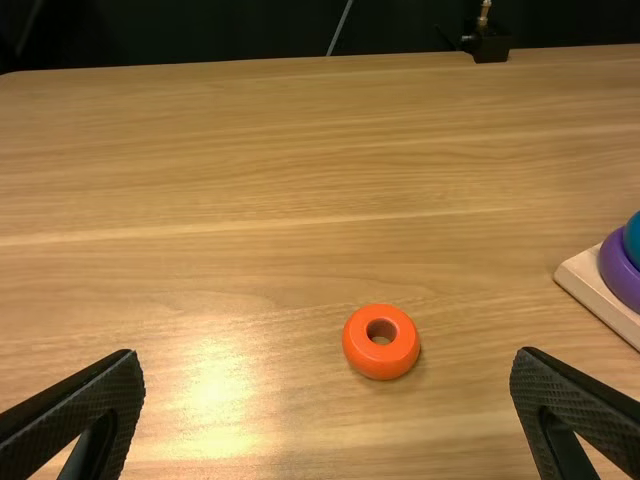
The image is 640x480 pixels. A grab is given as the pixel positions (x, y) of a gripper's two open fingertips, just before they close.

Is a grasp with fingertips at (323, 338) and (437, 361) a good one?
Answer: Yes

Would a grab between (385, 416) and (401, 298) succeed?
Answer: Yes

